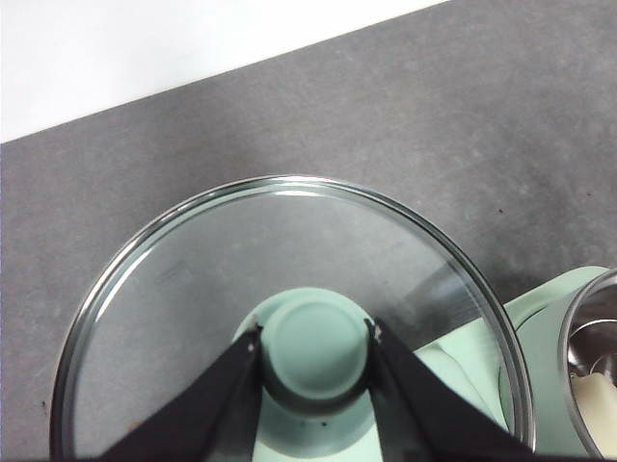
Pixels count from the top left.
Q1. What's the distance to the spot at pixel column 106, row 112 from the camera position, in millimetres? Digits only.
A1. 480

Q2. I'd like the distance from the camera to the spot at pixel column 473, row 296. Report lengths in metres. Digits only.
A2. 0.170

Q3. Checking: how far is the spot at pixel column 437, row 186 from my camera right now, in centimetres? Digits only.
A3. 46.5

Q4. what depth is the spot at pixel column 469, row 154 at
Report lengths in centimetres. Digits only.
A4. 48.4

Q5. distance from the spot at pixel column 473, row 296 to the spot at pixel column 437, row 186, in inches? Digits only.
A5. 12.3

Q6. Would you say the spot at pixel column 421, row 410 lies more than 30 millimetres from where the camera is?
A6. Yep.

